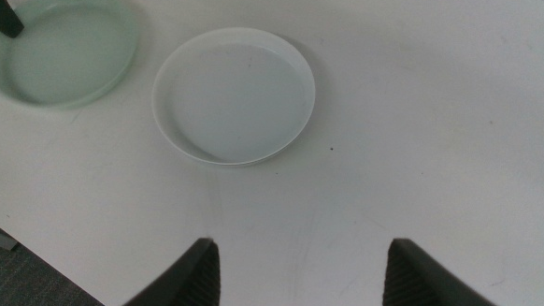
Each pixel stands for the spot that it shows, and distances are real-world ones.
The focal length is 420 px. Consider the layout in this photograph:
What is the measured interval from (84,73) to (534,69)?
55.2 centimetres

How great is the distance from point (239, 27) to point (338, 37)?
0.128 metres

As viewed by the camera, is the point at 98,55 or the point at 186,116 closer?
the point at 186,116

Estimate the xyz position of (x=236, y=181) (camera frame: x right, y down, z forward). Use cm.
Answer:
(-3.9, 3.1, 46.8)

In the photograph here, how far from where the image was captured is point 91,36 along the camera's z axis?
54.8cm

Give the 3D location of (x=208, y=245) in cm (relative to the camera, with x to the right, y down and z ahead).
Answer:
(-1.7, 2.4, 11.2)

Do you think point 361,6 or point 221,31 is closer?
point 221,31

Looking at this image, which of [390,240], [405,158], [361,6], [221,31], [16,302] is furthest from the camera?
[16,302]

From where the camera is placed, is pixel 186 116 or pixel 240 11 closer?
pixel 186 116

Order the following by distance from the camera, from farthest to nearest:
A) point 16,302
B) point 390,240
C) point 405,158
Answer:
point 16,302 → point 405,158 → point 390,240

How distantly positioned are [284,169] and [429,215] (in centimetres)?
16.2

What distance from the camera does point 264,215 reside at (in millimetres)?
450

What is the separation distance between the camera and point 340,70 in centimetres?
52.5

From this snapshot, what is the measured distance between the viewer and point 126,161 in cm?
48.1

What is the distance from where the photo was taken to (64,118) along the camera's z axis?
1.668 ft

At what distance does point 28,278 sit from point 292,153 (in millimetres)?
1065

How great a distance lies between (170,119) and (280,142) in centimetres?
12.9

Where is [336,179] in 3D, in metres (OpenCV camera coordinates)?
(0.071, 0.029, 0.465)

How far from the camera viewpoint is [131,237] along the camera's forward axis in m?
0.446

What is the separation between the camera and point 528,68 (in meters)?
0.516

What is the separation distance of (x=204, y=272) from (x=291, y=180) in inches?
14.57

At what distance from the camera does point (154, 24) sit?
56.0 centimetres

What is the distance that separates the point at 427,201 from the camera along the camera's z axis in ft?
1.478
